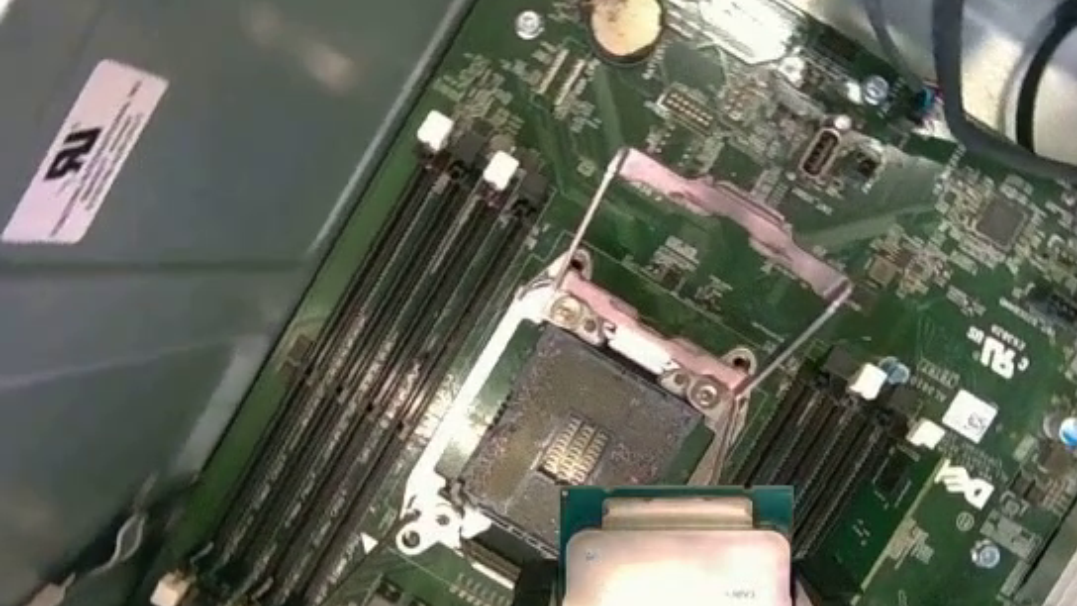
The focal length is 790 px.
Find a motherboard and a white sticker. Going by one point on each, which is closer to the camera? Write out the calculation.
Motherboard: at (666, 240), depth: about 22.9 cm
White sticker: at (121, 96), depth: about 11.7 cm
Compare the depths: 11.7 < 22.9
Closer to the camera: white sticker
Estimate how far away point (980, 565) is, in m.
0.23
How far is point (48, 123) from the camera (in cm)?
10.6
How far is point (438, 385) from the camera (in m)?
0.23
